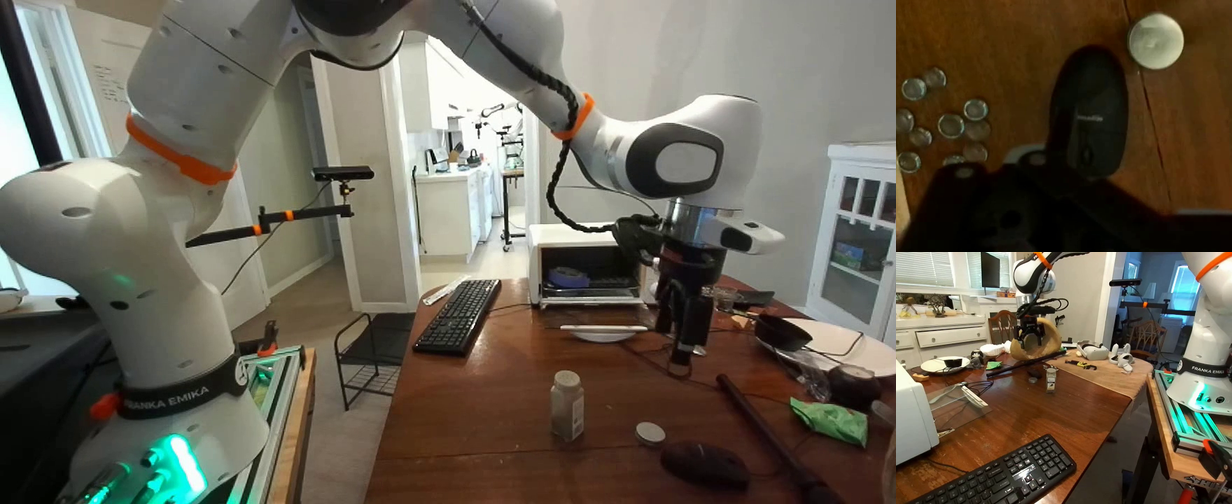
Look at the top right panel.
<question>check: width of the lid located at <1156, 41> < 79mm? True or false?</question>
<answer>True.</answer>
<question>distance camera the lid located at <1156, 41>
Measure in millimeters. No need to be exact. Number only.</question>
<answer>310</answer>
